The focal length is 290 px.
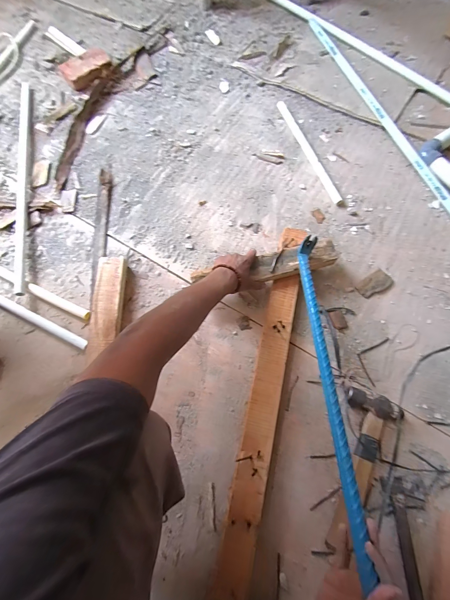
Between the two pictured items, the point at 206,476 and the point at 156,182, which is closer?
the point at 206,476

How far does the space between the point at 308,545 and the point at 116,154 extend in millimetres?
1051

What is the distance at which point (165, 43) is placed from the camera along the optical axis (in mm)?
1017

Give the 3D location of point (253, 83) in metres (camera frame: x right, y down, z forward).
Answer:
(0.094, -0.714, 0.945)

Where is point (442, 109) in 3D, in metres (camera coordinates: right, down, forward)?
(0.659, -0.575, 0.868)

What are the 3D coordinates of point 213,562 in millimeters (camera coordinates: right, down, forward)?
(-21, 466, 509)

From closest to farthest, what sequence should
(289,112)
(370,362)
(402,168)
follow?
1. (370,362)
2. (402,168)
3. (289,112)

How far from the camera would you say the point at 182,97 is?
935 millimetres

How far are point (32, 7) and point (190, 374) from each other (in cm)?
155.1

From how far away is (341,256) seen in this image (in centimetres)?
72.2

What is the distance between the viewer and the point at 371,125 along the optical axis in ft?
2.845

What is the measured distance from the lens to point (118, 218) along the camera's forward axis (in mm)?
774

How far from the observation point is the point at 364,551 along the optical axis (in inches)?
14.15

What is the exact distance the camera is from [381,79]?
90.8 cm

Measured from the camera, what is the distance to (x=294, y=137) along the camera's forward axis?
86.0 centimetres

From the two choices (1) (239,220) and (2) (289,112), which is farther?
(2) (289,112)

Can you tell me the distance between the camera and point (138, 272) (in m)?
0.722

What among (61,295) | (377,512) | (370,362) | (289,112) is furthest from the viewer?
(289,112)

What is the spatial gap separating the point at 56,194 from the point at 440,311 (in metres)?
1.029

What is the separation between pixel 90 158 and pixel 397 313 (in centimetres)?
93.6

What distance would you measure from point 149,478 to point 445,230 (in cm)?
85.3

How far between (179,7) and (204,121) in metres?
0.594

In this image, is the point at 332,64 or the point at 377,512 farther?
the point at 332,64
